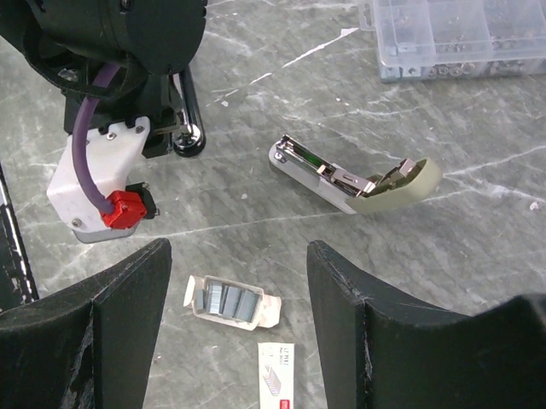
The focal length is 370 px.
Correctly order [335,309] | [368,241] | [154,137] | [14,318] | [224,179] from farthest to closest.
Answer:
[224,179] → [368,241] → [154,137] → [335,309] → [14,318]

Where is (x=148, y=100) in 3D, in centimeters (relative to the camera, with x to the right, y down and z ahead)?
(-8.2, -6.9, 24.0)

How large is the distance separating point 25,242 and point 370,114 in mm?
381

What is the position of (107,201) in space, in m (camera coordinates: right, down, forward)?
(-0.091, -0.002, 0.199)

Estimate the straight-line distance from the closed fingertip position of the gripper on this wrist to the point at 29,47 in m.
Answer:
0.15

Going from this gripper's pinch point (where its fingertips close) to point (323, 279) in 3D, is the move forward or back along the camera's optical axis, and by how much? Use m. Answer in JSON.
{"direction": "back", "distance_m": 0.035}

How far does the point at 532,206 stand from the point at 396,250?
0.13 meters

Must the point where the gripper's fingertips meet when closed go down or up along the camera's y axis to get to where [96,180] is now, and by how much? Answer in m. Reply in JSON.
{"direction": "up", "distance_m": 0.032}

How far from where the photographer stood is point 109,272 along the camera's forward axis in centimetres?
10.7

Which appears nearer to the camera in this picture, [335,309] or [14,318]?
[14,318]

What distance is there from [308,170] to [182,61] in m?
0.20

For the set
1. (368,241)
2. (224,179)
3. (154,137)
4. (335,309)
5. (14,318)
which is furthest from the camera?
(224,179)

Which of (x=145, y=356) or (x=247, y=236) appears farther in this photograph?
(x=247, y=236)

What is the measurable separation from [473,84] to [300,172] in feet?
0.68

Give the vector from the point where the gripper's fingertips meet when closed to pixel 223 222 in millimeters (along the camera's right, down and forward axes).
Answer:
(-35, 0, 212)

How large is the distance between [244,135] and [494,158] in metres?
0.25

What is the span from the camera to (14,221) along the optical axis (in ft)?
1.23

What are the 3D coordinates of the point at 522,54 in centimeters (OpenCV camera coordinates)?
(23.4, -14.0, 35.7)

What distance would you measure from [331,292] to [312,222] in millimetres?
252

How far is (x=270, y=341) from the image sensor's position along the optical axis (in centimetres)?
32.3

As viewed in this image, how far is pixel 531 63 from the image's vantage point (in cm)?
37.4

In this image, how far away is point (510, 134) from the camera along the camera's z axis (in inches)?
14.67

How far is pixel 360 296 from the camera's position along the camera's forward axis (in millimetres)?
86

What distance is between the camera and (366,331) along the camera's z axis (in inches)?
2.91

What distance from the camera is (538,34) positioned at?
0.36 m

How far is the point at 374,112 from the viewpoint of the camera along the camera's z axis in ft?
1.28

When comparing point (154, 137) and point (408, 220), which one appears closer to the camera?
point (154, 137)
